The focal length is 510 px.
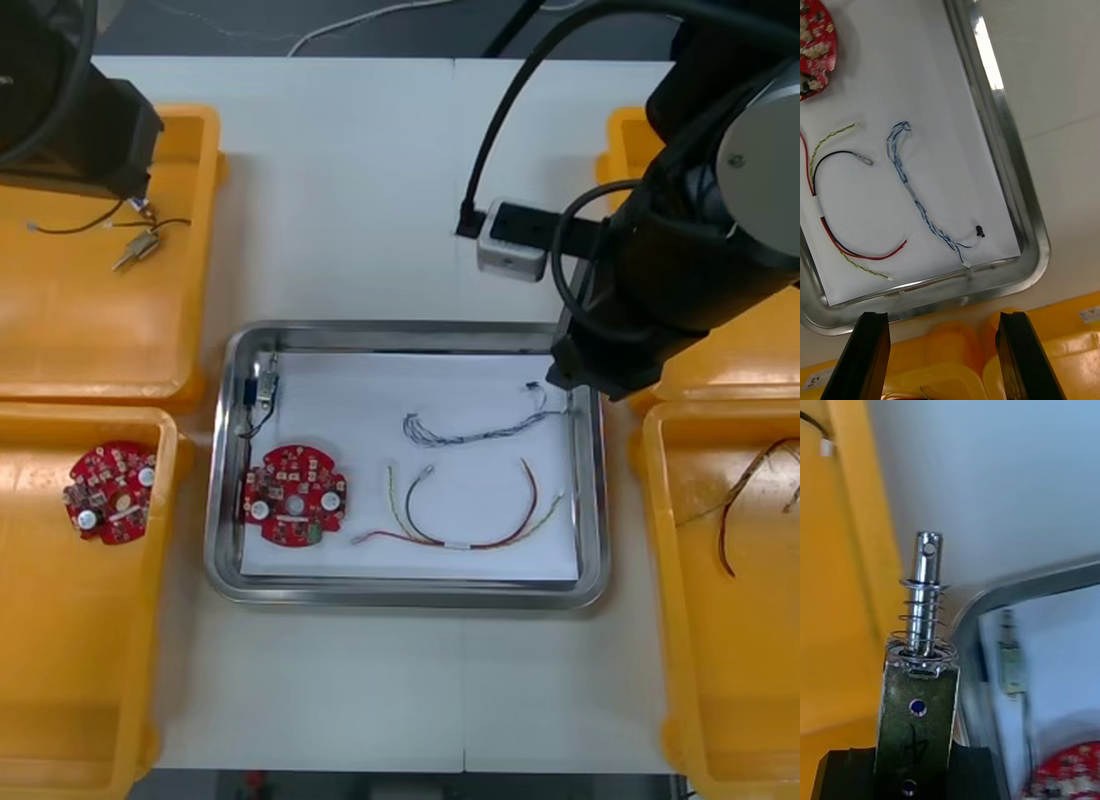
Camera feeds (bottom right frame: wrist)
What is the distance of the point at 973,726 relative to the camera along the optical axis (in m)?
0.315

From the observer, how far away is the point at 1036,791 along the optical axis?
1.147 feet

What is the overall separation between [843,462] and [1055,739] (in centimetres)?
23.6

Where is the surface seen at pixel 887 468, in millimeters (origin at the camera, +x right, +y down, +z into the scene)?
(-36, -76, 282)

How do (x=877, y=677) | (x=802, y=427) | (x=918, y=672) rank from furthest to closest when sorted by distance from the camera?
(x=877, y=677), (x=802, y=427), (x=918, y=672)

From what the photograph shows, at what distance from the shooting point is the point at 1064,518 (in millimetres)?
312

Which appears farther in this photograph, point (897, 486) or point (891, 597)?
point (897, 486)

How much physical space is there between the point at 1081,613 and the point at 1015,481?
0.313 feet

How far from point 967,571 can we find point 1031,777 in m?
0.145

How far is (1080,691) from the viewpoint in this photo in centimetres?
34.7

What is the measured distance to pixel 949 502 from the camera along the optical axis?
0.295m

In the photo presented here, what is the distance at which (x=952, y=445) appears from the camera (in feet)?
0.937

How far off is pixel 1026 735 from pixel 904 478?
18.5 cm

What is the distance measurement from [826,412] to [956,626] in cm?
13.9

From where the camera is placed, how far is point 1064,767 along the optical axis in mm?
345

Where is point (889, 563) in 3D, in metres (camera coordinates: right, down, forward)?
(-0.028, -0.017, 0.231)

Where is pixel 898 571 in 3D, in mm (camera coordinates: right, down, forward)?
(-24, -14, 233)

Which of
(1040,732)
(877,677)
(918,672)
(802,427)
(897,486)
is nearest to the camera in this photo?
(918,672)

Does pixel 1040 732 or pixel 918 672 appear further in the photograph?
pixel 1040 732

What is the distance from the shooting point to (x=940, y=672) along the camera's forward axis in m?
0.100

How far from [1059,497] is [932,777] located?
0.777 ft

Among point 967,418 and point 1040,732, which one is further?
point 1040,732

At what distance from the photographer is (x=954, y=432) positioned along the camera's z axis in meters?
0.284
